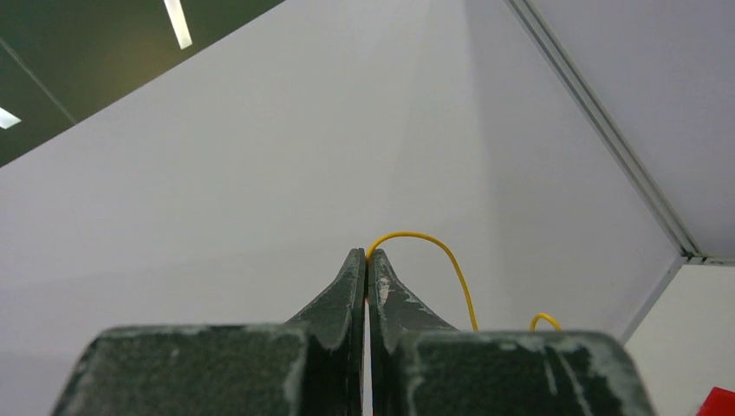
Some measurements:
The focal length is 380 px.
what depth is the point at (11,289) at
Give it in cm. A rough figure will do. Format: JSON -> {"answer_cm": 50}
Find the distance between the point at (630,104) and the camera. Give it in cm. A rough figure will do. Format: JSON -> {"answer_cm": 76}
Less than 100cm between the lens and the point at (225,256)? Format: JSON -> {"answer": true}
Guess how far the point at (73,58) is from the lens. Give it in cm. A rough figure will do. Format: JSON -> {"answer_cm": 200}
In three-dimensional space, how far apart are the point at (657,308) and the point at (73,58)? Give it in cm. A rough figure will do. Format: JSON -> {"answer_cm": 274}
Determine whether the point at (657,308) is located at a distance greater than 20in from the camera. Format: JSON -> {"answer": true}
